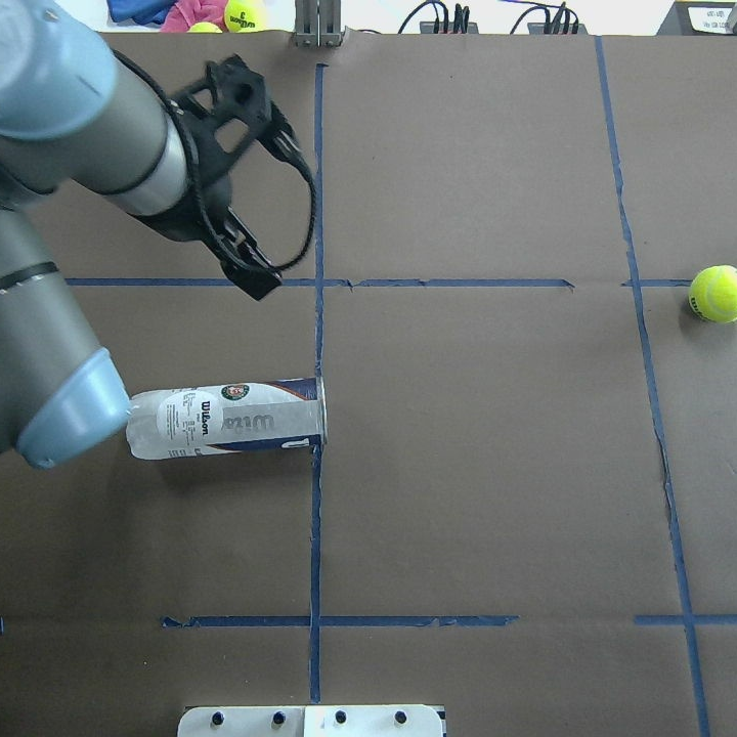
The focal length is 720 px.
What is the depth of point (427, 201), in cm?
93.9
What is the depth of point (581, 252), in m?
0.920
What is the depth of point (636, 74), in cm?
102.0
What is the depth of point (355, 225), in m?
0.930
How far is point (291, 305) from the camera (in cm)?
88.7
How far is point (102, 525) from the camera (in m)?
0.790
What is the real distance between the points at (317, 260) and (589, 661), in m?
0.550
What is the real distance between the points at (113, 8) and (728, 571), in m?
1.210
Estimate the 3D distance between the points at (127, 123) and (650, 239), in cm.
73.8
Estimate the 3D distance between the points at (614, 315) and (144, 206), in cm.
62.5
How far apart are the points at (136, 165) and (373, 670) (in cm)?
55.5
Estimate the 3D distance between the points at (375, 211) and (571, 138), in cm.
29.5
